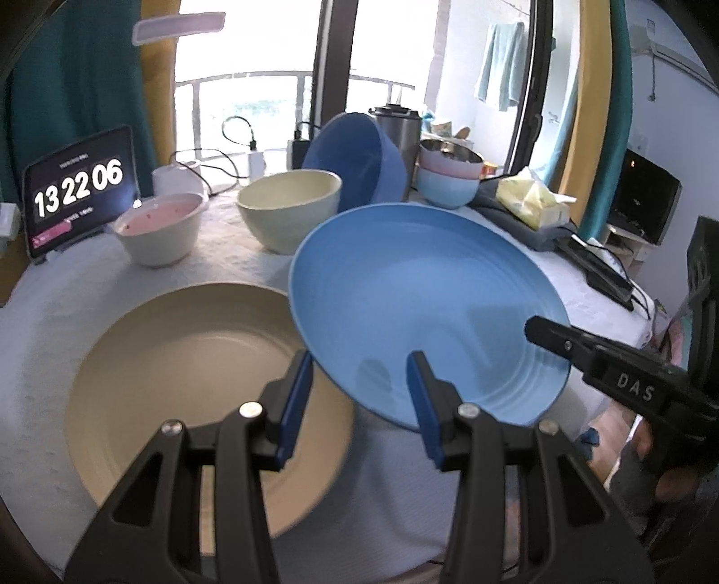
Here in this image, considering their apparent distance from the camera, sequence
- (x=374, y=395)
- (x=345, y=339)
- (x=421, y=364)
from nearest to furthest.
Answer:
(x=421, y=364), (x=374, y=395), (x=345, y=339)

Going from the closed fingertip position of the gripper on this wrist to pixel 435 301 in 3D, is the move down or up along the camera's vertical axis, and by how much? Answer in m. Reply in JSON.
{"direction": "up", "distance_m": 0.027}

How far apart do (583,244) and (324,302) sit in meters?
0.487

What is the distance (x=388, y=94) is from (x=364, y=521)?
246.7cm

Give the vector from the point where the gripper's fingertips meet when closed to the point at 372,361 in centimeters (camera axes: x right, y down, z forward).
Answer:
(0.8, 0.4, 1.7)

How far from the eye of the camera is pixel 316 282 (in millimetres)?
167

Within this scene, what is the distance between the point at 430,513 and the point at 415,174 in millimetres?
463

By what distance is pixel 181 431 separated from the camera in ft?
0.205

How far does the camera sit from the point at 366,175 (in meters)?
0.345

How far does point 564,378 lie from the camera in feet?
0.391

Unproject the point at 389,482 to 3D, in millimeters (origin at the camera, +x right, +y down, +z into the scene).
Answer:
(18, 108, 127)

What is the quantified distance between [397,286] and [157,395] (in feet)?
0.620

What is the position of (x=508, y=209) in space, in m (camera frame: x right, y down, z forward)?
(0.266, -0.142, 0.420)

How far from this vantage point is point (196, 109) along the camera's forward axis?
1.309m

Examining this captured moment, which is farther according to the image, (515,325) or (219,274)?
(219,274)

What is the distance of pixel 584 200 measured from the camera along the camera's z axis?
0.763 meters

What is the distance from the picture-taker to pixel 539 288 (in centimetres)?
18.3

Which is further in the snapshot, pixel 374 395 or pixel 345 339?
pixel 345 339

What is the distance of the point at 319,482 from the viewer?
0.337ft

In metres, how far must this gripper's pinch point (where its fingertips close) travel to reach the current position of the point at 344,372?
0.010

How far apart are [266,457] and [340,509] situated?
3.43 inches

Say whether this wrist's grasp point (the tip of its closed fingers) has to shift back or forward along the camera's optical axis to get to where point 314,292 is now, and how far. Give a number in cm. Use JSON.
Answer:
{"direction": "forward", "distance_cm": 3.1}

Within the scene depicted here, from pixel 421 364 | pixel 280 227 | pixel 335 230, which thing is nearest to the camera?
pixel 421 364

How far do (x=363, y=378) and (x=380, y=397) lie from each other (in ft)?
0.045

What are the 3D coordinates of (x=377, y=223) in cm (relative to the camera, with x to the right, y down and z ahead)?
(1.5, -5.3, 21.5)

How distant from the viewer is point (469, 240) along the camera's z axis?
220 millimetres

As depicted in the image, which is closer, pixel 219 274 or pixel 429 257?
pixel 429 257
